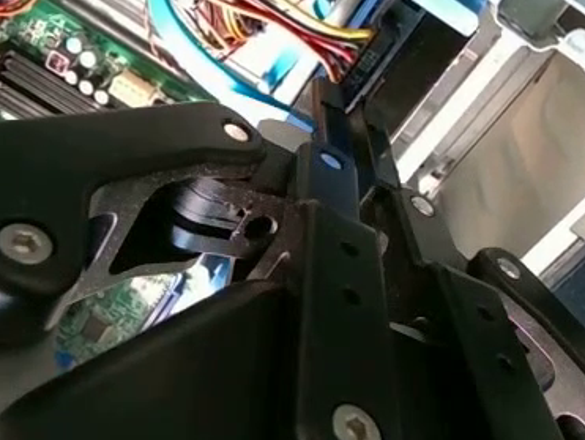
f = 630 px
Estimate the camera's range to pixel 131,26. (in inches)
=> 12.6
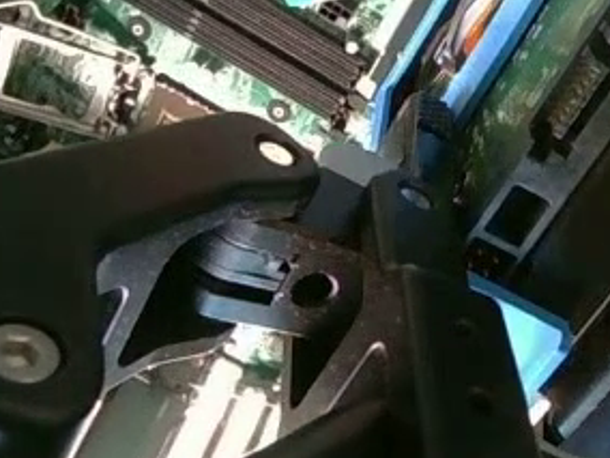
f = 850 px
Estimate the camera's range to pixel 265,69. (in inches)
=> 15.8
